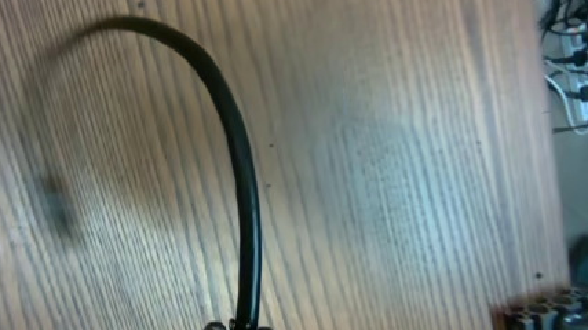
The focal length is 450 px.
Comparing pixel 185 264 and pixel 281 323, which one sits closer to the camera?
pixel 185 264

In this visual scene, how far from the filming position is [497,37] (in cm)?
31.1

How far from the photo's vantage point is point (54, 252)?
238mm

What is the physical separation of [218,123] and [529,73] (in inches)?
8.46

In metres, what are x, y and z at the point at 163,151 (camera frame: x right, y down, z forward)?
(-0.076, -0.007, 0.253)

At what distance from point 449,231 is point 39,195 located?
25.9 centimetres

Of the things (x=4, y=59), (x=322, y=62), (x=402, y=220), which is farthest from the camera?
(x=402, y=220)

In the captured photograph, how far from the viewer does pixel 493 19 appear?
12.18 inches

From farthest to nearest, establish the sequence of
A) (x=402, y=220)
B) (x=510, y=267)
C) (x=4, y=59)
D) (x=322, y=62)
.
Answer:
(x=510, y=267), (x=402, y=220), (x=322, y=62), (x=4, y=59)

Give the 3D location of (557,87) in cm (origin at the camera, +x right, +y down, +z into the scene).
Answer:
(70.6, -20.8, 128.4)

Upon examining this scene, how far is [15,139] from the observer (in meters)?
0.229

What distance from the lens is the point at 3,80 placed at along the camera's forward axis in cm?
22.6

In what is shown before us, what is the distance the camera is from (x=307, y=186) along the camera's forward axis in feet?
0.918

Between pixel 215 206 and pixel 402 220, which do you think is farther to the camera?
pixel 402 220

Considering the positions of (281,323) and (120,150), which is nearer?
(120,150)

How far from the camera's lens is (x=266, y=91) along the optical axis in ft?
0.879

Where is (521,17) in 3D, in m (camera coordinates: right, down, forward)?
(0.150, -0.098, 0.315)

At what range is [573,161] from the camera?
4.382ft

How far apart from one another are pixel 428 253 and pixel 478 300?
55mm

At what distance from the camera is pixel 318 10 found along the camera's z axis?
27.4cm

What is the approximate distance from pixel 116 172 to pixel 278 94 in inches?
4.15

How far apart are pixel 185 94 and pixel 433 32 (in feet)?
0.532

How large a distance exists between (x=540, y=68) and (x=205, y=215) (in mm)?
247
